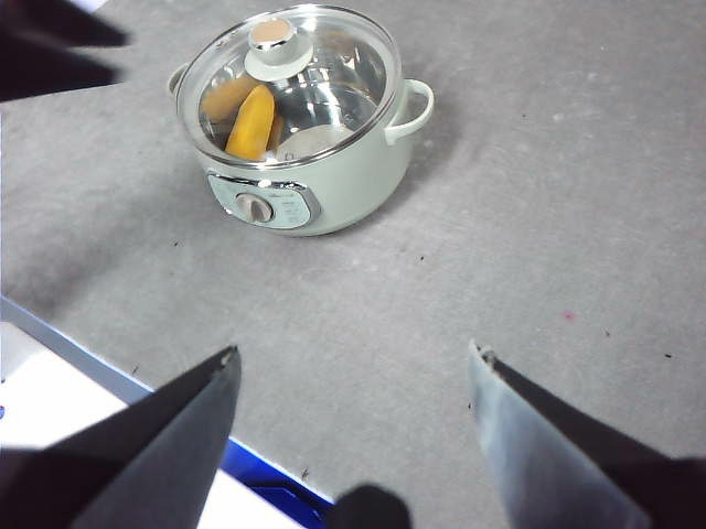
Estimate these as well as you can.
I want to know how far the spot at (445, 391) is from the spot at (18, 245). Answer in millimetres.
around 556 mm
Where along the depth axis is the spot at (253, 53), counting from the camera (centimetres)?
around 54.4 cm
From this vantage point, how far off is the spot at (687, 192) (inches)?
around 21.0 in
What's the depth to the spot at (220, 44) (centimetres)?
around 53.9 cm
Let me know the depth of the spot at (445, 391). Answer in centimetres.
around 46.9 cm
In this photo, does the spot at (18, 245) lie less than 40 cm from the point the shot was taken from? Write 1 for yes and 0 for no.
0
